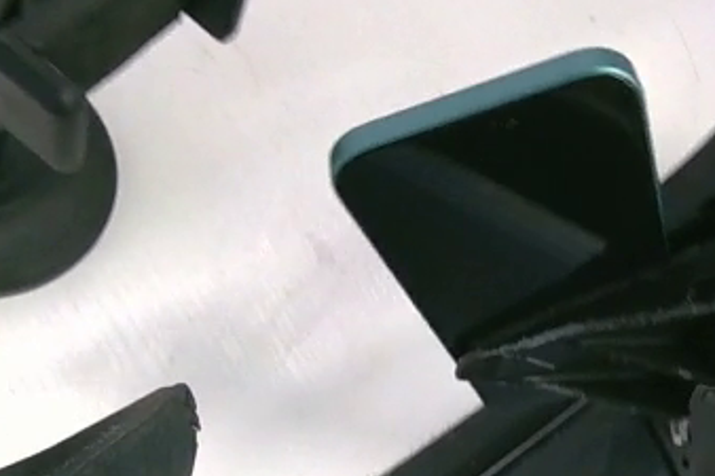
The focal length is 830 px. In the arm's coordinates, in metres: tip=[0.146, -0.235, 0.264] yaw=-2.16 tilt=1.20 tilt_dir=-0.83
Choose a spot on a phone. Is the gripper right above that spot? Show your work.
Phone: at (504, 191)
Where the gripper would land: (133, 469)
Error right in the image ≈ 0.031 m
Error up in the image ≈ 0.056 m
Image right, in the arm's axes = (cos(yaw), sin(yaw)) = (cos(-2.16), sin(-2.16)) = (-0.556, -0.831)
Image up, in the arm's axes = (-sin(yaw), cos(yaw)) = (0.831, -0.556)
Move = error right * image right + error up * image up = 0.031 * (-0.556, -0.831) + 0.056 * (0.831, -0.556) = (0.029, -0.057) m
Target = tip + move = (0.146, -0.235) + (0.029, -0.057) = (0.175, -0.292) m
Distance to move = sqrt(0.029^2 + (-0.057)^2) = 0.064 m
Lined up (within 0.02 m)? 0.064 >= 0.02, so no
